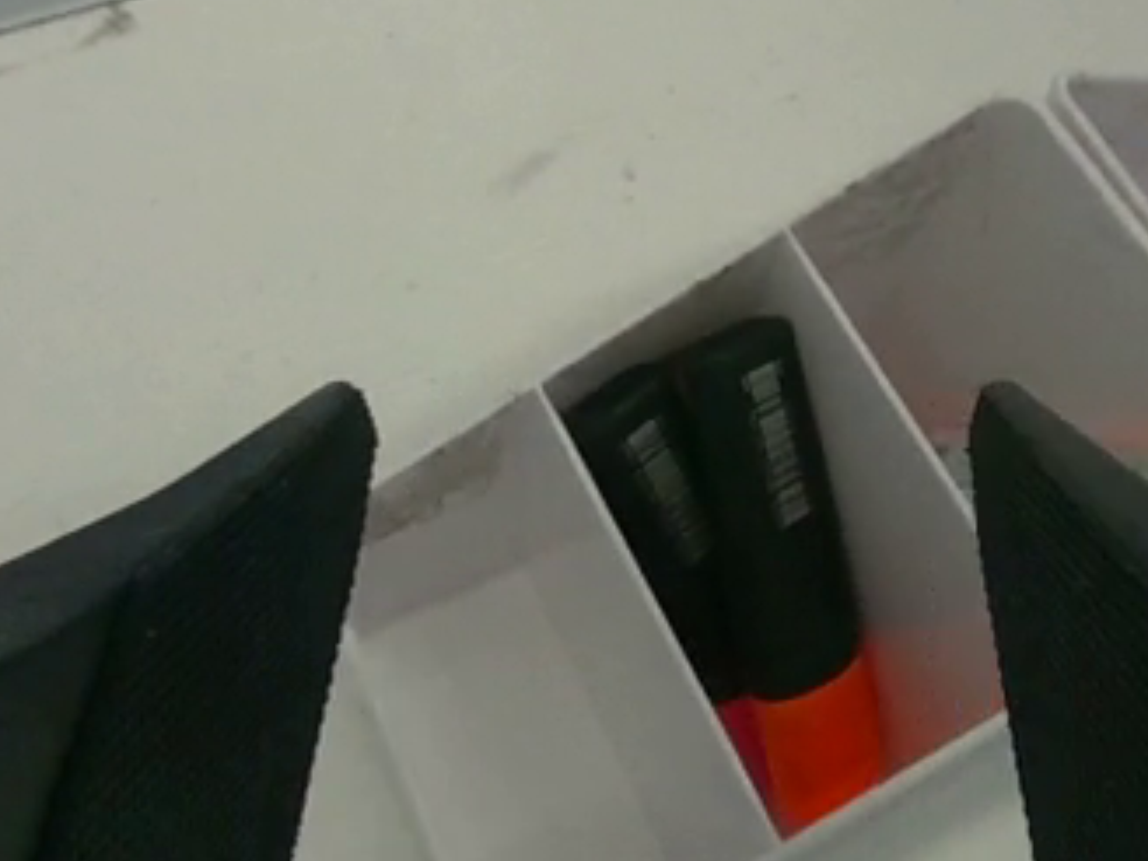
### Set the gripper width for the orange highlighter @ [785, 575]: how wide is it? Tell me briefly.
The real-world width of the orange highlighter @ [785, 575] is close to 24 mm.

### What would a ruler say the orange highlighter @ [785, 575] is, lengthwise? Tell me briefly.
A ruler laid along the orange highlighter @ [785, 575] would read about 99 mm.

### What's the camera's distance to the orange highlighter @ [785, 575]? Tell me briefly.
The orange highlighter @ [785, 575] lies at roughly 265 mm from the camera.

